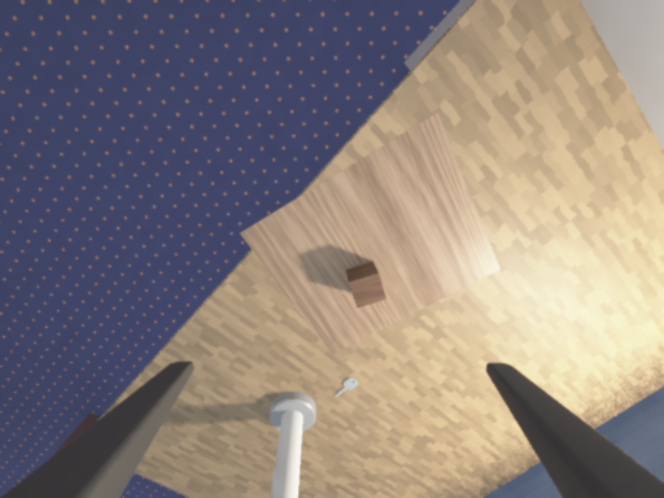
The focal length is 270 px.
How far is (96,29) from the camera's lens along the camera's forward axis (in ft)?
2.785

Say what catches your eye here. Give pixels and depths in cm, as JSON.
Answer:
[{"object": "cube", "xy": [366, 284], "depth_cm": 39.4}, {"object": "key", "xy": [348, 384], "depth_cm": 51.2}]

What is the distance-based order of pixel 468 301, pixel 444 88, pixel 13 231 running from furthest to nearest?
1. pixel 13 231
2. pixel 468 301
3. pixel 444 88

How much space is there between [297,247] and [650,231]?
575mm

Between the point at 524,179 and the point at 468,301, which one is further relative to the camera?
the point at 468,301

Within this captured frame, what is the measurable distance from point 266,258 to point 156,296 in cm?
101.3

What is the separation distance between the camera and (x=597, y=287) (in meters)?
0.467

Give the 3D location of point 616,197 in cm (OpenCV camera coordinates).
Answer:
(44.2, -8.0, 41.5)

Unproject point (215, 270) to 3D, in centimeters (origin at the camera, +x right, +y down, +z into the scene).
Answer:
(-49.4, 9.1, 113.7)

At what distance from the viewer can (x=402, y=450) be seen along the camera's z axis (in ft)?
1.918

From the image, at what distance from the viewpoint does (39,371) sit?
1.269 metres

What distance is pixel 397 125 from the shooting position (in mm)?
367

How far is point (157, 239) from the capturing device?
1.082m

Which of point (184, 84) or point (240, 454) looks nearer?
point (240, 454)

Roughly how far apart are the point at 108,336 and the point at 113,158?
80.2 centimetres

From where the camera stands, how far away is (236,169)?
1006 mm

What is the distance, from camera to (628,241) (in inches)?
17.35

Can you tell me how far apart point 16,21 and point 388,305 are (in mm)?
1402
